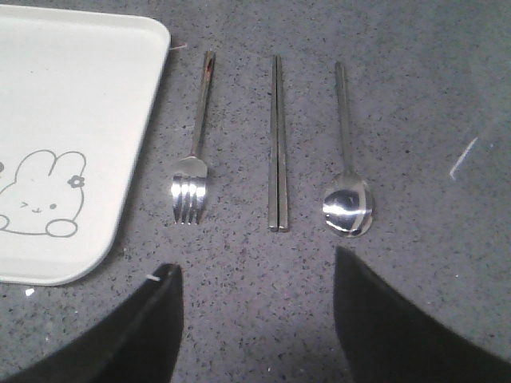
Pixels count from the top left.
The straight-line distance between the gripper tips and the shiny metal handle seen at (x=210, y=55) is 11.9 inches.
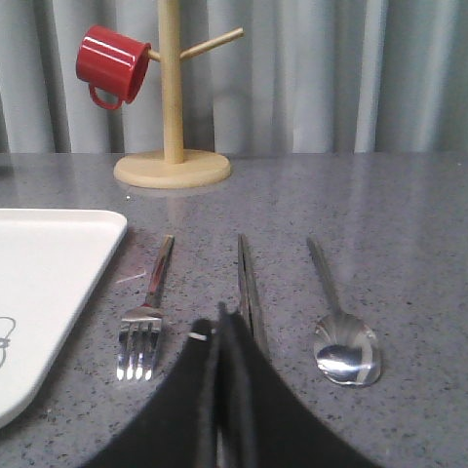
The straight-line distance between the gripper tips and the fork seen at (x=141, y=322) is 7.1 inches.
